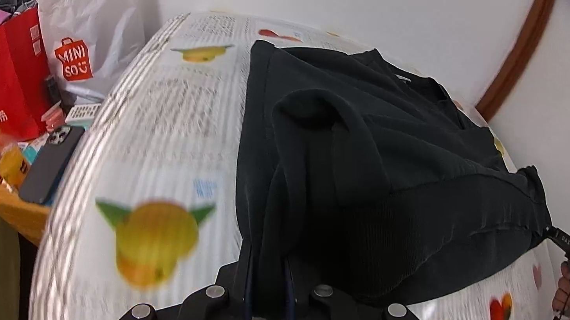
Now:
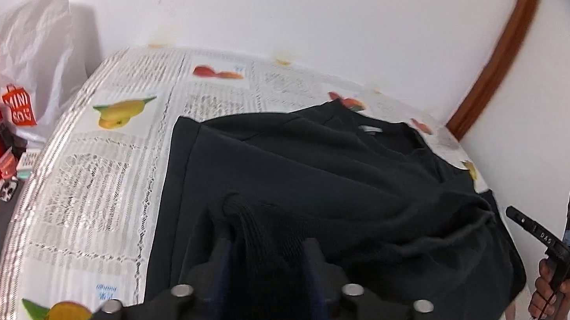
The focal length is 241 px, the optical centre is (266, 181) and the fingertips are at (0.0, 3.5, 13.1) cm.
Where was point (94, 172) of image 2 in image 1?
[185, 93]
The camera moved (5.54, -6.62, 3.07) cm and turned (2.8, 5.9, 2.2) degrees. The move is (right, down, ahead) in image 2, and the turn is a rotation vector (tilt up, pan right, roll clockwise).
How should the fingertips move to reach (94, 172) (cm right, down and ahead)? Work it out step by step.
In image 1: (185, 93)
Lens distortion: too large to triangulate
Estimated depth ≈ 18.6 cm
Right of the camera ≈ -16.3 cm
Down from the camera ≈ -0.8 cm
Offset = (right, down, depth) - fingertips = (-16.3, -0.8, 18.6) - (0.0, 3.5, 13.1) = (-16.3, -4.3, 5.5) cm
Between the fingers? no
